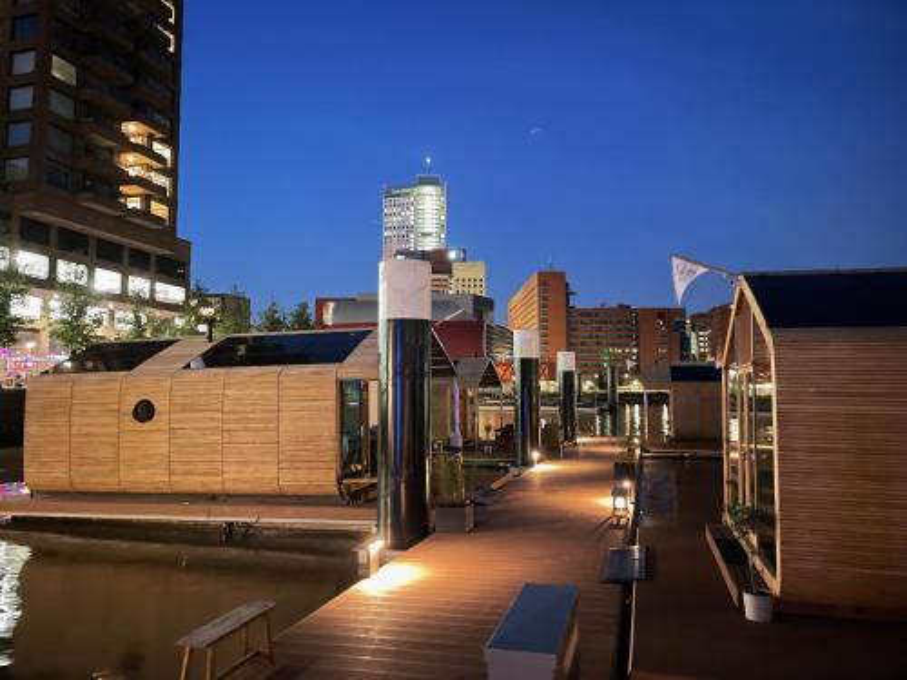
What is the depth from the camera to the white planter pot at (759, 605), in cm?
578.5
